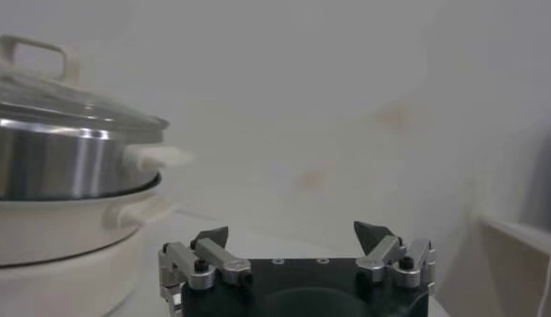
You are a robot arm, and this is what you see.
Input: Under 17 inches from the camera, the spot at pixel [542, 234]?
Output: No.
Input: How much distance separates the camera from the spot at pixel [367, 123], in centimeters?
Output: It's about 69 centimeters away.
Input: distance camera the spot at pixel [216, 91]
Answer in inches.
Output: Roughly 28 inches from the viewpoint.
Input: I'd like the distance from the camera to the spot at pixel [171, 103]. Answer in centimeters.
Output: It's about 71 centimeters away.
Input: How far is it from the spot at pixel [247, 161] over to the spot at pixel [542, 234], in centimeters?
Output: Just about 62 centimeters.
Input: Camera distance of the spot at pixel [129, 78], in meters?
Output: Its depth is about 0.71 meters.
